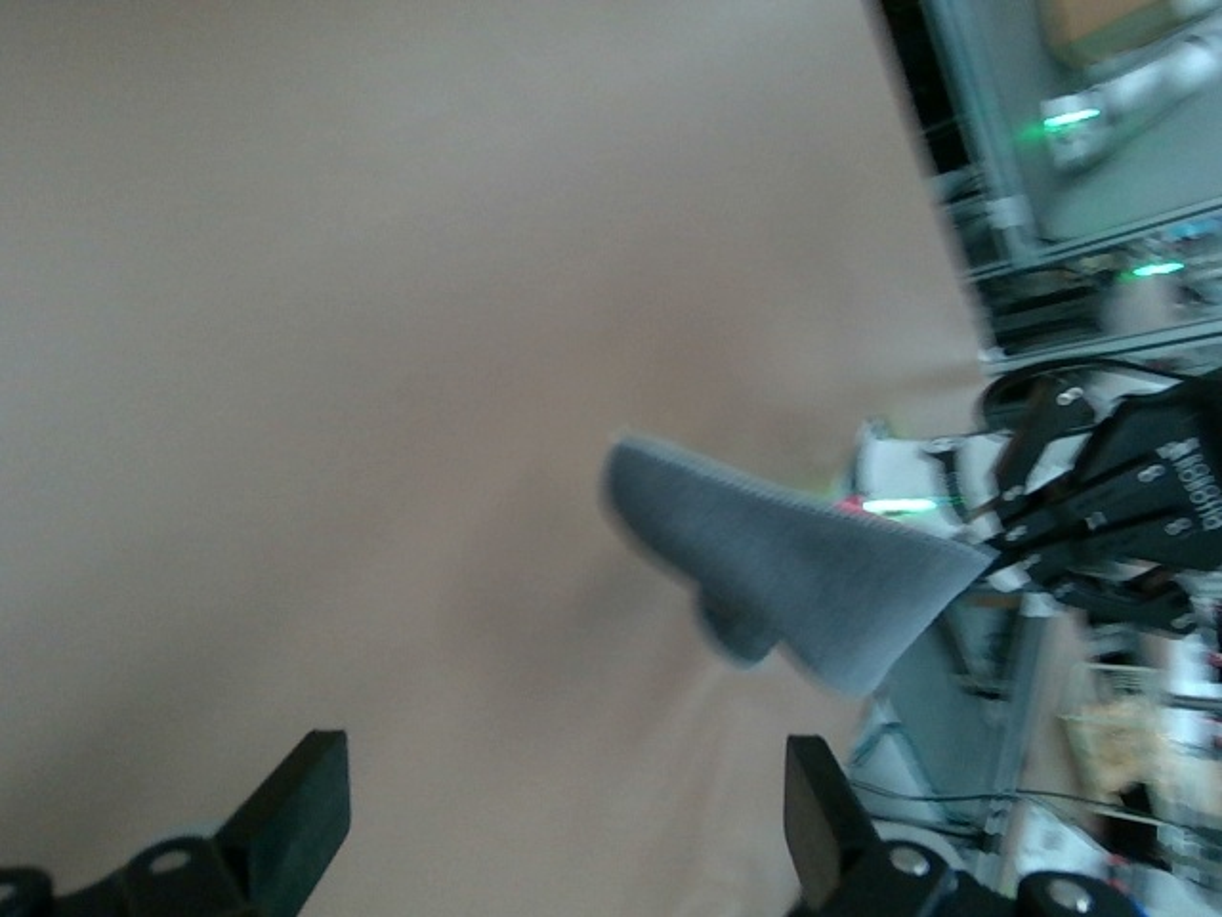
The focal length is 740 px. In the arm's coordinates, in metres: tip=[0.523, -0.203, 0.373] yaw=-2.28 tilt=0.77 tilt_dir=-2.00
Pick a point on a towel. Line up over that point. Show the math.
Towel: at (783, 566)
Going straight down, the gripper lands at: (171, 627)
Gap right in the image ~ 0.231 m
Gap up in the image ~ 0.030 m
Image right, in the arm's axes = (cos(yaw), sin(yaw)) = (cos(-2.28), sin(-2.28)) = (-0.651, -0.759)
Image up, in the arm's axes = (-sin(yaw), cos(yaw)) = (0.759, -0.651)
Move = gap right * image right + gap up * image up = 0.231 * (-0.651, -0.759) + 0.030 * (0.759, -0.651) = (-0.128, -0.195) m
Goal = tip + move = (0.523, -0.203) + (-0.128, -0.195) = (0.395, -0.398) m
Length of the move = sqrt((-0.128)**2 + (-0.195)**2) = 0.233 m
Already lined up (within 0.02 m)? 0.233 >= 0.02, so no
